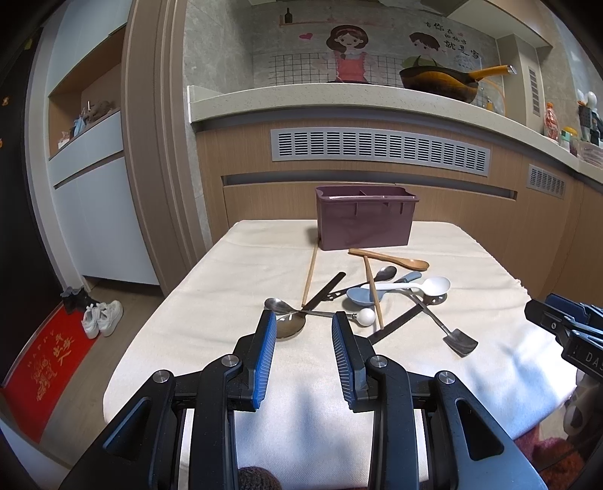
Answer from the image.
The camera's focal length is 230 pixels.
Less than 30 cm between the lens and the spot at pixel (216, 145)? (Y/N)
N
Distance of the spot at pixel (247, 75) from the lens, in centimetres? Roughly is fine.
Roughly 77 cm
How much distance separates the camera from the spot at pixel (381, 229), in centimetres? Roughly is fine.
Roughly 41 cm
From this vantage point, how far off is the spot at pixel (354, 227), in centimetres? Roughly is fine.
Roughly 41 cm
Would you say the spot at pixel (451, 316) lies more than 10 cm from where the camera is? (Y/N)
Y
